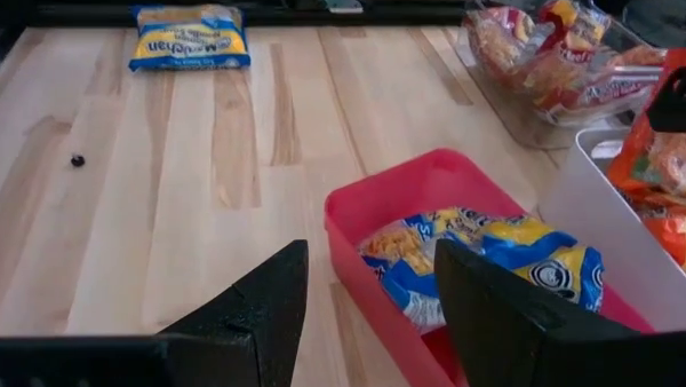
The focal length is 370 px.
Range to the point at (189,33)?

446 millimeters.

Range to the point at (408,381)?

237 millimeters.

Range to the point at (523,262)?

205 millimeters.

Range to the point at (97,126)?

369 millimeters.

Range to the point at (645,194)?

244 millimeters.

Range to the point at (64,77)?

418 millimeters.

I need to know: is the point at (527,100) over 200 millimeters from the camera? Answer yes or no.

Yes.

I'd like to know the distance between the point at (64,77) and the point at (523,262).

494 millimeters.

